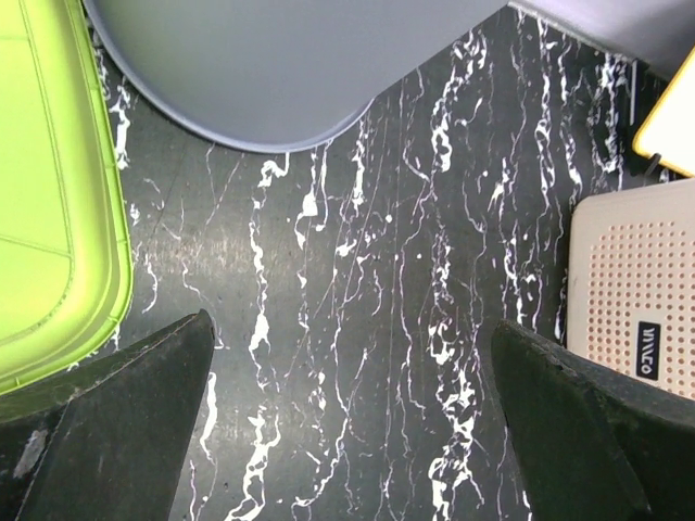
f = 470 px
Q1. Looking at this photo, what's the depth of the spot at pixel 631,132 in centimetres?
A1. 64.1

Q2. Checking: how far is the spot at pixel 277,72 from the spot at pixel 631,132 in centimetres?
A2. 58.0

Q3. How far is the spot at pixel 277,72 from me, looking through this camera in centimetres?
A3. 26.3

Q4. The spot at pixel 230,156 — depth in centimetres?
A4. 35.8

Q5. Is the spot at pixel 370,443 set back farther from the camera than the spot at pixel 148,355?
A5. Yep

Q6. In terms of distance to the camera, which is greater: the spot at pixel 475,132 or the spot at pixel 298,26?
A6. spot at pixel 475,132

